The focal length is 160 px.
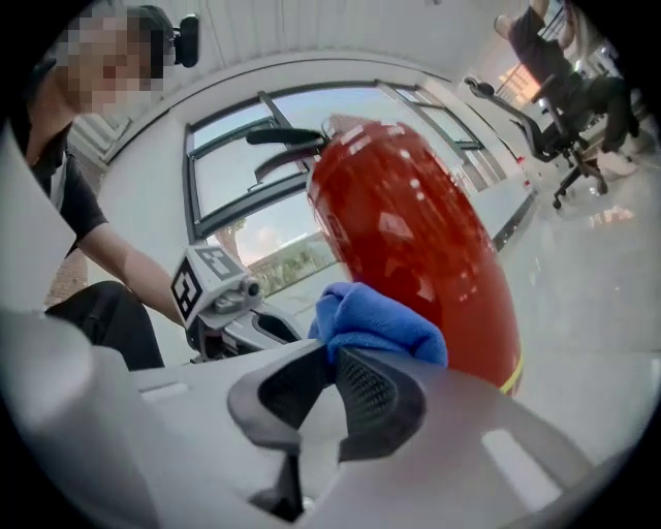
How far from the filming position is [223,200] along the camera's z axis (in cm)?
92.8

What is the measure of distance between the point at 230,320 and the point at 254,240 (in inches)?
35.88

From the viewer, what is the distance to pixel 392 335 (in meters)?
0.092

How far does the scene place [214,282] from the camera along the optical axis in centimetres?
13.7

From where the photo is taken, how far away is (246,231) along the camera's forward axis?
94.4cm

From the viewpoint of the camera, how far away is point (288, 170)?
39.27 inches

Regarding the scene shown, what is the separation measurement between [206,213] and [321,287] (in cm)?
103.1

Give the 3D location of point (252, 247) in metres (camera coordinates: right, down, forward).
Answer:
(-0.504, -0.112, 0.927)

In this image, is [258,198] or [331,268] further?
[258,198]

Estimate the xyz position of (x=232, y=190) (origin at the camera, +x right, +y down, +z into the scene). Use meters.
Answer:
(-0.709, -0.534, 0.947)

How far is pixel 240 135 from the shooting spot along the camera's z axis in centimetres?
102.6

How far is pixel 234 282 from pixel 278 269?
0.771 m

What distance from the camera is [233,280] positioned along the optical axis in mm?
163

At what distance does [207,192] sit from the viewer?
3.053 feet

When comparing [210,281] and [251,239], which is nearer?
[210,281]

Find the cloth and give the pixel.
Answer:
(377, 318)

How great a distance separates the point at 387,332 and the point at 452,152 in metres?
2.206

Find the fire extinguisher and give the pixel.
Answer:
(413, 243)

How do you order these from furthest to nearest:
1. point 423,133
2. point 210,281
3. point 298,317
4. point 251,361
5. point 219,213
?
point 423,133 > point 219,213 > point 298,317 > point 210,281 > point 251,361
